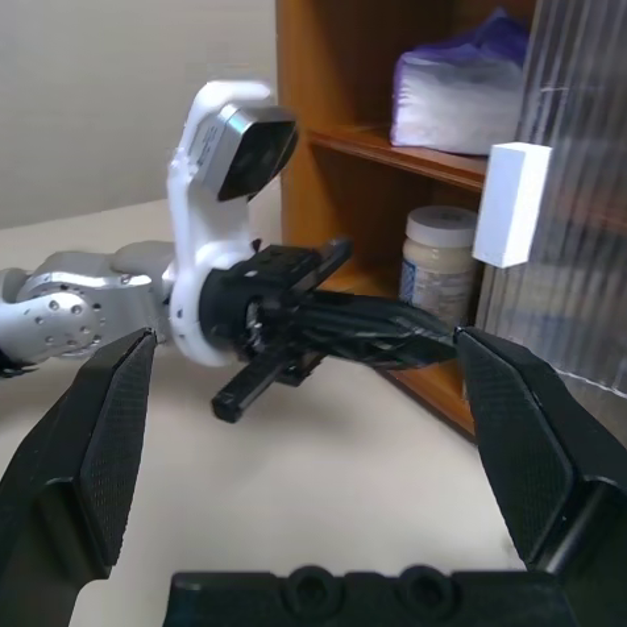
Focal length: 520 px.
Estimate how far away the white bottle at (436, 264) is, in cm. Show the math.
Real size ~ 4.8 cm
Endpoints: (403, 262), (474, 268)
Size in pixels = sqrt((474 - 403)**2 + (268 - 262)**2) = 71 px
Distance = focal length * real size / size in pixels = 520 * 4.8 / 71 = 35.2 cm
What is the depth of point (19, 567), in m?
0.06
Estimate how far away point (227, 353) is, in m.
0.25
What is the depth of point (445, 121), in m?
0.34
